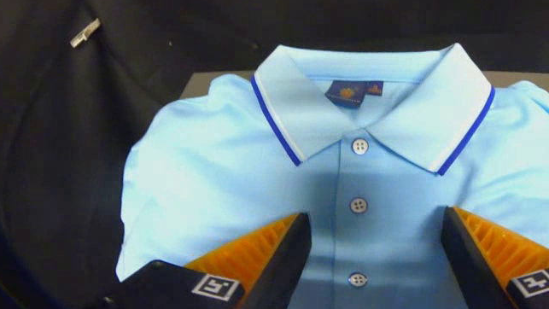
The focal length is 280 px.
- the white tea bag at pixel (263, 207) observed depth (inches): can't see any white tea bag
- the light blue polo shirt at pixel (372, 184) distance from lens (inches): 5.8
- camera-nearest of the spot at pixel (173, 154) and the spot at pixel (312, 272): spot at pixel (312, 272)
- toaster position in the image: not in this picture
